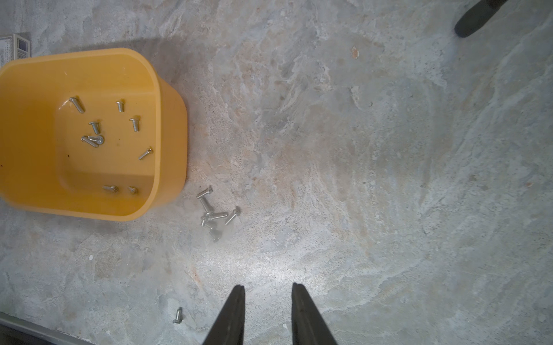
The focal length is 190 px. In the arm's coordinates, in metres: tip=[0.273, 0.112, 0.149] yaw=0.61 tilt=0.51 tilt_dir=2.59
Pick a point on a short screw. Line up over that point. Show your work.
Short screw: at (208, 191)
Going straight down, the gripper lands at: (295, 228)
Gap right in the image ≈ -0.113 m
Gap up in the image ≈ 0.040 m
Image right, in the arm's axes = (cos(yaw), sin(yaw)) = (cos(0.61), sin(0.61)) = (0.820, 0.573)
Image up, in the arm's axes = (-sin(yaw), cos(yaw)) = (-0.573, 0.820)
Move = gap right × image right + gap up × image up = -0.113 × (0.820, 0.573) + 0.040 × (-0.573, 0.820) = (-0.116, -0.032) m
New position = tip + move = (0.273, 0.112) + (-0.116, -0.032) = (0.157, 0.080) m
Length of the move = √((-0.116)² + (-0.032)²) = 0.120 m
Lined up before moving (within 0.02 m)? 0.120 ≥ 0.02, so no
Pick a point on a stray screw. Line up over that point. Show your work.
Stray screw: at (73, 99)
Going straight down, the gripper lands at: (295, 228)
Gap right in the image ≈ -0.320 m
Gap up in the image ≈ 0.164 m
Image right, in the arm's axes = (cos(yaw), sin(yaw)) = (cos(0.61), sin(0.61)) = (0.820, 0.573)
Image up, in the arm's axes = (-sin(yaw), cos(yaw)) = (-0.573, 0.820)
Move = gap right × image right + gap up × image up = -0.320 × (0.820, 0.573) + 0.164 × (-0.573, 0.820) = (-0.356, -0.049) m
New position = tip + move = (0.273, 0.112) + (-0.356, -0.049) = (-0.083, 0.063) m
Length of the move = √((-0.356)² + (-0.049)²) = 0.359 m
Lined up before moving (within 0.02 m)? 0.359 ≥ 0.02, so no
